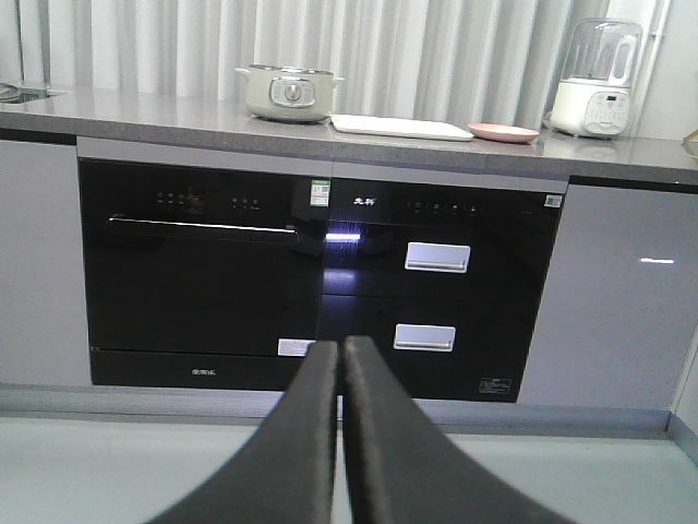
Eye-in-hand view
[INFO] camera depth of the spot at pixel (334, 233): 1.34 meters.
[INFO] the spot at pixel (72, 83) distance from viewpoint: 1.79 meters.
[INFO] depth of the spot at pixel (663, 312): 1.47 meters.
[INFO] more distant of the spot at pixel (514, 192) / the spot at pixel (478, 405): The spot at pixel (478, 405).
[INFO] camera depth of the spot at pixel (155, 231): 1.29 meters.
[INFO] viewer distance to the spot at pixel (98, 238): 1.30 meters.
